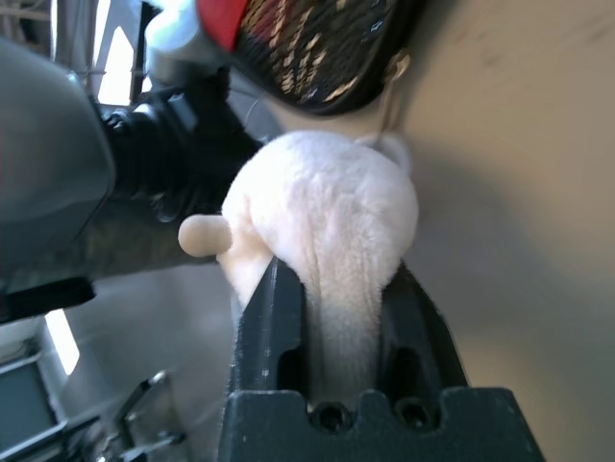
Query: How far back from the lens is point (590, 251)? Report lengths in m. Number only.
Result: 0.112
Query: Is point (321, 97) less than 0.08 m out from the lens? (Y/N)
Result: N
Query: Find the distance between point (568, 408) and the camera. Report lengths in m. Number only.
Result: 0.122
